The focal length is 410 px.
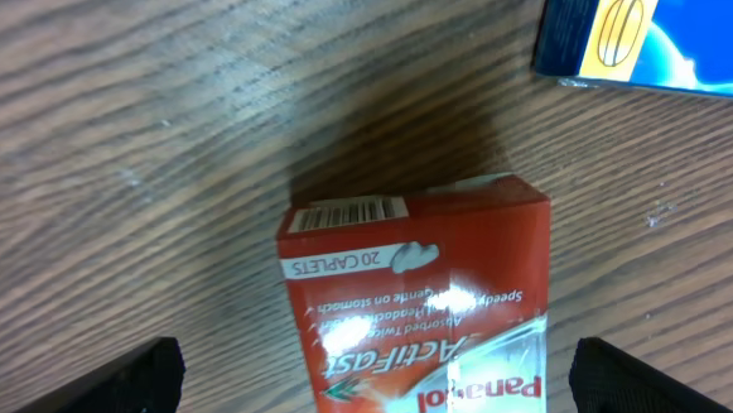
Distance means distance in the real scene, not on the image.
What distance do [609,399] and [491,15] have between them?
0.097m

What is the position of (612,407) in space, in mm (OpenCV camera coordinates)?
(48, 39, 78)

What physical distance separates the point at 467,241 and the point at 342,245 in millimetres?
31

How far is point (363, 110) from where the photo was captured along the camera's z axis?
120mm

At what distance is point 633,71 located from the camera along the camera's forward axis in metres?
0.092

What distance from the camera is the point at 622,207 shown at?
0.134 metres

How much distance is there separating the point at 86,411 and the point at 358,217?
0.068 metres

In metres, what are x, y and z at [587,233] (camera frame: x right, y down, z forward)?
(0.075, 0.009, 0.137)

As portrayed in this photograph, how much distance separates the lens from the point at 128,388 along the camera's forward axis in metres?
0.077

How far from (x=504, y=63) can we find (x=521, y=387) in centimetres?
9.4

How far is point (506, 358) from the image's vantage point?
0.375ft

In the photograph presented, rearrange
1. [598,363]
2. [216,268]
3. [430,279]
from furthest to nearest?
[216,268] → [430,279] → [598,363]

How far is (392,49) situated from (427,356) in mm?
86

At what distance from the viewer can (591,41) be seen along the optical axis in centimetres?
9.0

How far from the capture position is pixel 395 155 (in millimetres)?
125

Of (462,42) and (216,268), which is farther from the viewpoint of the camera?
(216,268)

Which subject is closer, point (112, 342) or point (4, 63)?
point (4, 63)

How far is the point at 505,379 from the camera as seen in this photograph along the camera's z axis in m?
0.117

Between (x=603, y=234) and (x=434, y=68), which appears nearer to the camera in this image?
(x=434, y=68)

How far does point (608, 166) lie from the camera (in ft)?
0.422

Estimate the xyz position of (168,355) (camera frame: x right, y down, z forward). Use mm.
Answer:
(-44, 33, 91)

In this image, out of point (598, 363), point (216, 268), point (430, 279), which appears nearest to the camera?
point (598, 363)
